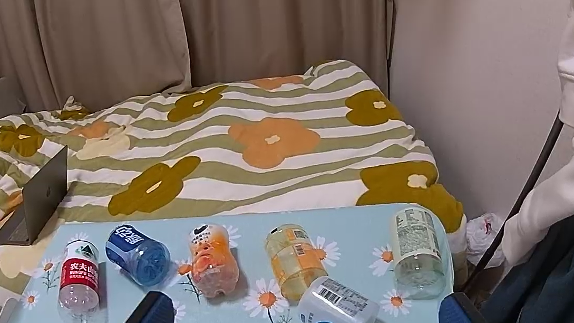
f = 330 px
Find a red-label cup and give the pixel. column 80, row 276
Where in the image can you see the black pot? Not found.
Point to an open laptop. column 36, row 199
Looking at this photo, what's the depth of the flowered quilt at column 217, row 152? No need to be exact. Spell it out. Ninety-two centimetres.
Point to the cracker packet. Cracker packet not visible.
